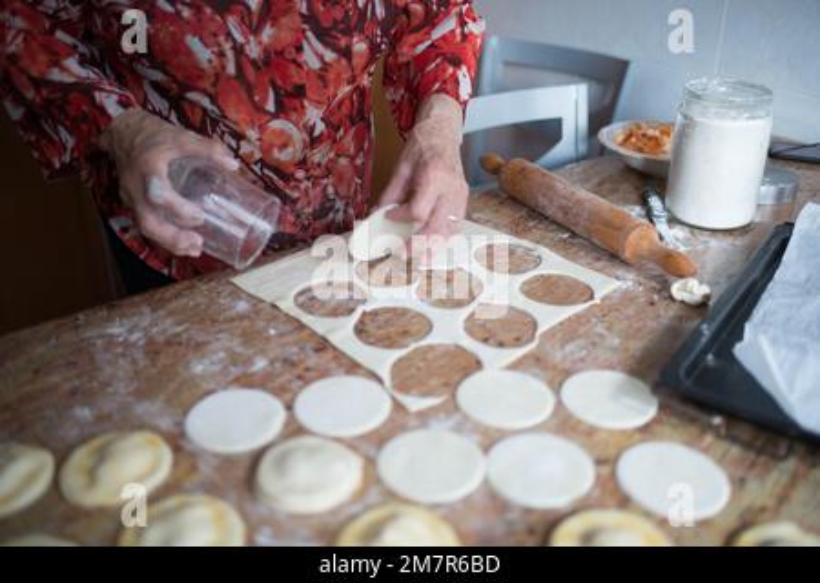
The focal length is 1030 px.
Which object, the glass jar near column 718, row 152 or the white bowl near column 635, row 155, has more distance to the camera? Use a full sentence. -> Looking at the glass jar near column 718, row 152 and the white bowl near column 635, row 155, the one further back is the white bowl.
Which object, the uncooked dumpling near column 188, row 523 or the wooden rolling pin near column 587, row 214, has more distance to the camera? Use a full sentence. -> Looking at the uncooked dumpling near column 188, row 523 and the wooden rolling pin near column 587, row 214, the one further back is the wooden rolling pin.
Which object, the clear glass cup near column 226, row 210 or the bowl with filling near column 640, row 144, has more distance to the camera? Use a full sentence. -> Looking at the clear glass cup near column 226, row 210 and the bowl with filling near column 640, row 144, the one further back is the bowl with filling.
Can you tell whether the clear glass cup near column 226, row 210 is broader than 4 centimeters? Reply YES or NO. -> YES
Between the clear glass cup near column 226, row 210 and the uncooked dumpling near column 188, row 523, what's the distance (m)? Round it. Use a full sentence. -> The segment joining the clear glass cup near column 226, row 210 and the uncooked dumpling near column 188, row 523 has a length of 0.35 meters.
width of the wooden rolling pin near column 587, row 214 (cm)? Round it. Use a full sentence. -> The estimated width of the wooden rolling pin near column 587, row 214 is 5 centimeters.
